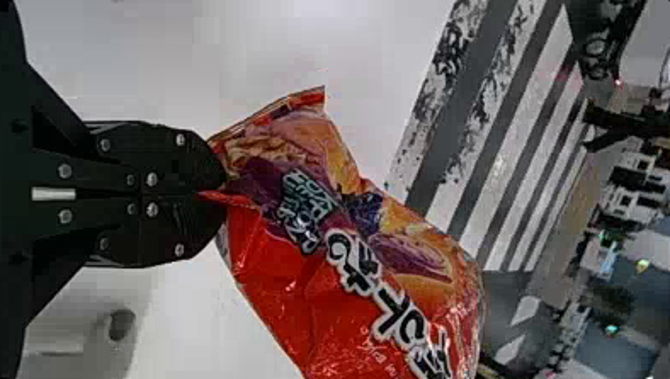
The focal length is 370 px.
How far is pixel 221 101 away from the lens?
1.086 ft

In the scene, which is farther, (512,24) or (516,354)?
(516,354)

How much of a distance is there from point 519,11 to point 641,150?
679.5cm

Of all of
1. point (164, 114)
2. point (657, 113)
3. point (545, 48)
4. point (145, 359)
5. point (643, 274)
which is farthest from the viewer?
point (643, 274)

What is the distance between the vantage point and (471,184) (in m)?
2.72

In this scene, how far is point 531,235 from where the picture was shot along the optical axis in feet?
15.25

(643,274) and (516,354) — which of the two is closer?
(516,354)

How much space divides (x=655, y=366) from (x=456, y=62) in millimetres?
11819

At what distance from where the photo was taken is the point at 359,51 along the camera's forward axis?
0.43 metres

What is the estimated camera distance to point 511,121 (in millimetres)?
2845

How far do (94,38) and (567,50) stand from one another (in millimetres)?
3819

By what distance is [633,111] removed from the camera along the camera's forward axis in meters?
5.54

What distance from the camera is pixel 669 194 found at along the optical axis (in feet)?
24.71

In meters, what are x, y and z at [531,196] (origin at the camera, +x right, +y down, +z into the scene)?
(2.154, 0.076, 4.001)

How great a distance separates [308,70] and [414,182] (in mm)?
1805

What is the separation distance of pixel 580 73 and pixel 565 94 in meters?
0.39

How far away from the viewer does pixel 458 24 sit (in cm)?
188.5

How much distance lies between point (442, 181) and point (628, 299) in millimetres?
10991

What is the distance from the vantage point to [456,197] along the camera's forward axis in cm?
262.4

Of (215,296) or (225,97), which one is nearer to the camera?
(225,97)

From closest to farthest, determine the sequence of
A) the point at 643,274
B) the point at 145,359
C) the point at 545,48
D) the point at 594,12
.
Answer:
the point at 145,359 < the point at 545,48 < the point at 594,12 < the point at 643,274

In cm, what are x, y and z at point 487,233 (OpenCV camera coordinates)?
(140.1, 40.8, 336.9)

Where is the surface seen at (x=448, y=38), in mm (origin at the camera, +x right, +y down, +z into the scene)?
(577, -772, 1873)
